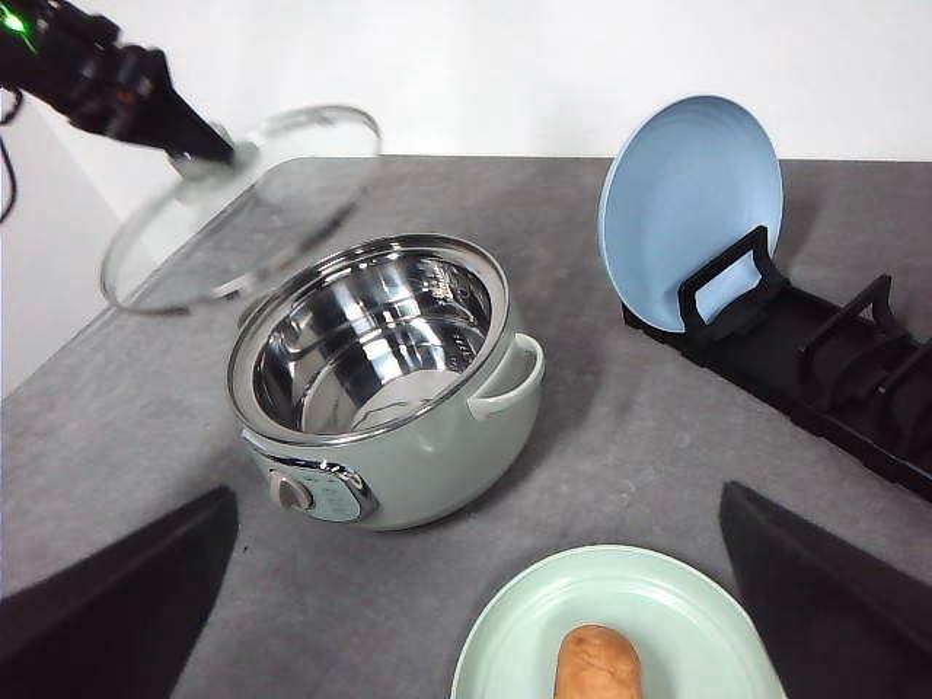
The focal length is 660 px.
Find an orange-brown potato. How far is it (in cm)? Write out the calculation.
Pixel: (597, 663)
Opposite edges: (558, 661), (638, 661)
Size in pixels = 638 − 558 = 80 px
Actual size ≈ 4.7 cm
Distance from the camera = focal length × actual size / size in pixels = 660 × 4.7 / 80 = 38.8 cm
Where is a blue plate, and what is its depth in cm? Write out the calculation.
Pixel: (693, 181)
Opposite edges: (609, 274), (766, 137)
Size in pixels = √((766 − 609)² + (274 − 137)²) = 208 px
Actual size ≈ 19.1 cm
Distance from the camera = focal length × actual size / size in pixels = 660 × 19.1 / 208 = 60.6 cm
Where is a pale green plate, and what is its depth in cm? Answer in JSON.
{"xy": [693, 637], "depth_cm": 42.6}
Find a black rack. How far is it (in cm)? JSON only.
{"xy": [849, 374], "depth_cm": 52.0}
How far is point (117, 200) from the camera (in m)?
1.495
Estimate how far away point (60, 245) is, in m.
1.432
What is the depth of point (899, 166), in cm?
70.3
